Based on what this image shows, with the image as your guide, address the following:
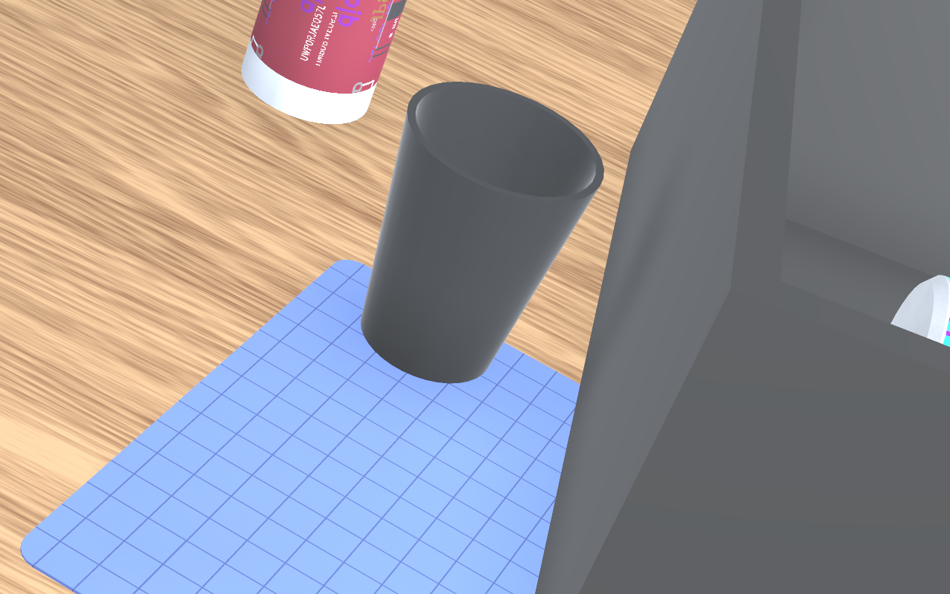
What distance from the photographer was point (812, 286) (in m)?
0.876

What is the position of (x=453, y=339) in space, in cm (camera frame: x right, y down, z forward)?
(-0.8, 1.5, 72.5)

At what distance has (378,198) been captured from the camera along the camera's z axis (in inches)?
32.48

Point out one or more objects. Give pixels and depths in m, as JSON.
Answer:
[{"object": "cup", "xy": [470, 227], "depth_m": 0.692}]

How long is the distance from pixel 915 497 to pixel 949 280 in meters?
0.240

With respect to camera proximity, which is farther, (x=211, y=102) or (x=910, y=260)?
(x=910, y=260)

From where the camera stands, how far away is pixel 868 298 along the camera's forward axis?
88.4cm

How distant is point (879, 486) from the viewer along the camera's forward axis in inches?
21.16

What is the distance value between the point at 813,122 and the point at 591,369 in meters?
0.202

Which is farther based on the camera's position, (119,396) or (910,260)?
(910,260)

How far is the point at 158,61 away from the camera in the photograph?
33.58 inches

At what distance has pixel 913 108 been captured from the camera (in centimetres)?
88.0

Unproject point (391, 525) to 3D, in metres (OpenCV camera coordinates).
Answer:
(-0.027, 0.073, 0.669)

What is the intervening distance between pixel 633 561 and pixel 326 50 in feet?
1.107

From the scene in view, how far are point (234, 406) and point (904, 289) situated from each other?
1.115 ft

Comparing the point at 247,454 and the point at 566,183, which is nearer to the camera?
the point at 247,454

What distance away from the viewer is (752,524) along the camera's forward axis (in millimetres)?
550

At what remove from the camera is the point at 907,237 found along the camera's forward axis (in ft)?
2.991
